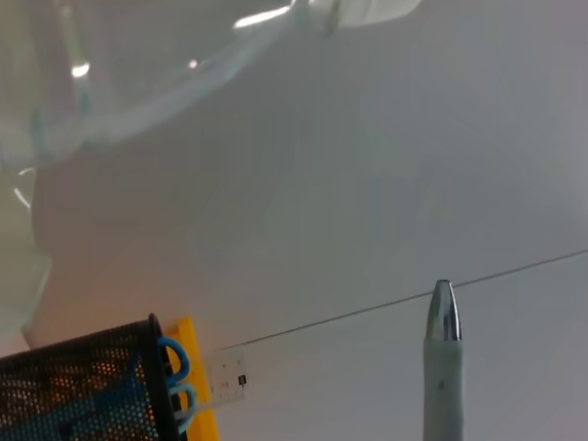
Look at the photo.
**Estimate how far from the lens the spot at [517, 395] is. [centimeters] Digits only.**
74.8

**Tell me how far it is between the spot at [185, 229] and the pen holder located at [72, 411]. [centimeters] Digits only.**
20.2

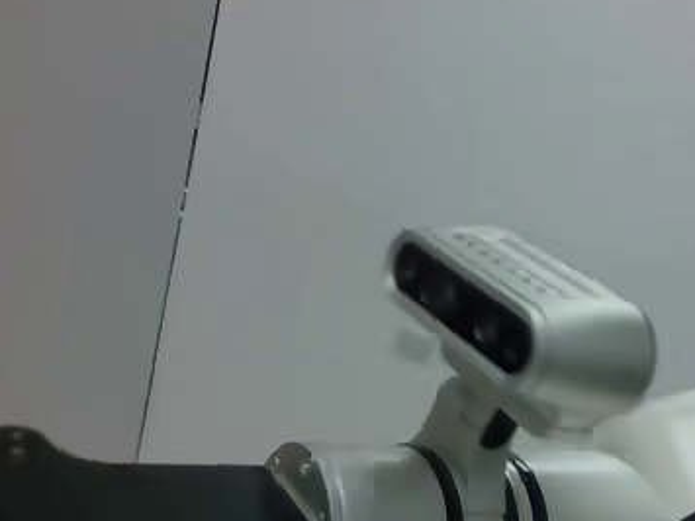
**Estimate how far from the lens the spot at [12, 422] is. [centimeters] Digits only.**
73.7

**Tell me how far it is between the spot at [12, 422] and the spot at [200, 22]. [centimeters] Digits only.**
34.5

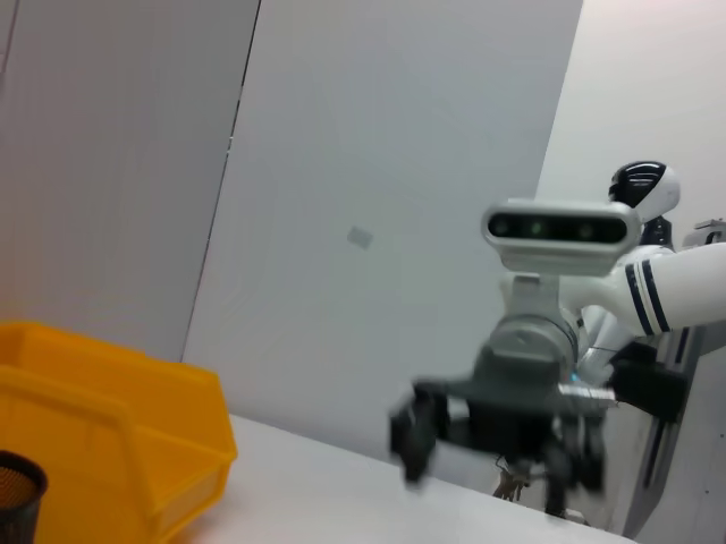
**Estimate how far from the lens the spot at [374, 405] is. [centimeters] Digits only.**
88.1

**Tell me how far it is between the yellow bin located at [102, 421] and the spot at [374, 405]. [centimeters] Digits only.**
47.9

